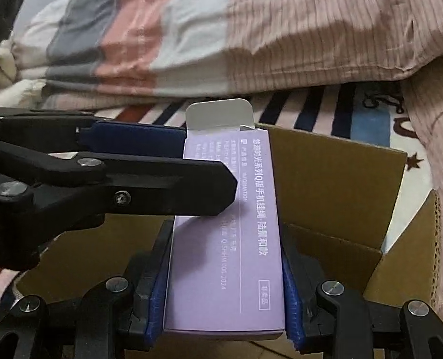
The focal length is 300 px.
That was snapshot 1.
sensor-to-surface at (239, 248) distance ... 0.10m
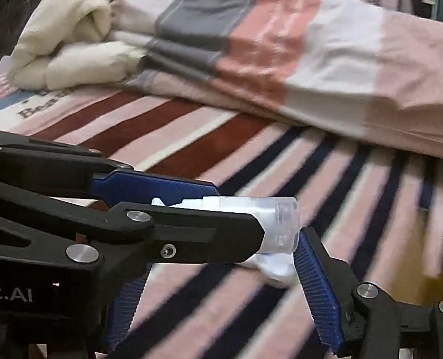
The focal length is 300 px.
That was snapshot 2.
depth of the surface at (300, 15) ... 0.55m
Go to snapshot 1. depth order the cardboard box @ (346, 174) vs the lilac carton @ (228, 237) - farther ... the cardboard box
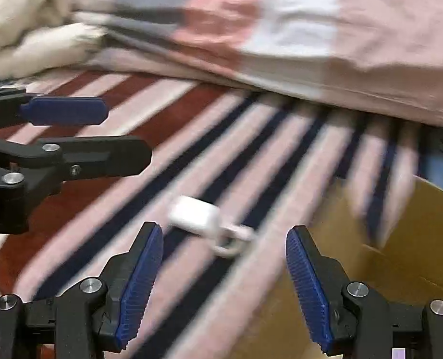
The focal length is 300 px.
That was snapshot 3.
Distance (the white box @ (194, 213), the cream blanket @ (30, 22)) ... 0.68m
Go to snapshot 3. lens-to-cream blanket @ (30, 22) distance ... 0.57m
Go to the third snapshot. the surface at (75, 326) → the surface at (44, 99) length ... 0.16m
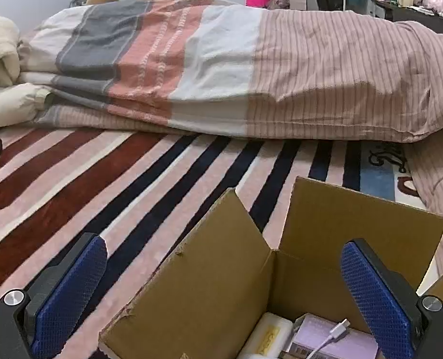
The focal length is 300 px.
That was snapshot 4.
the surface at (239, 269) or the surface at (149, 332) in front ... the surface at (149, 332)
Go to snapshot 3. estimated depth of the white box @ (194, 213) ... 0.34m
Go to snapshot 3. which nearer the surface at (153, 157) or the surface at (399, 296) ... the surface at (399, 296)
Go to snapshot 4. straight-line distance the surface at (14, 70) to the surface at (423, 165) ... 1.01m
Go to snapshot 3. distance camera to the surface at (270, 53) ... 0.48m
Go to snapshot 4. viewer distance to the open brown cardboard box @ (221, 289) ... 0.20m
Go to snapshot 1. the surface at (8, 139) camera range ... 0.11m
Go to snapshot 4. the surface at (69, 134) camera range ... 0.62m
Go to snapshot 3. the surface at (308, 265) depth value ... 0.10m
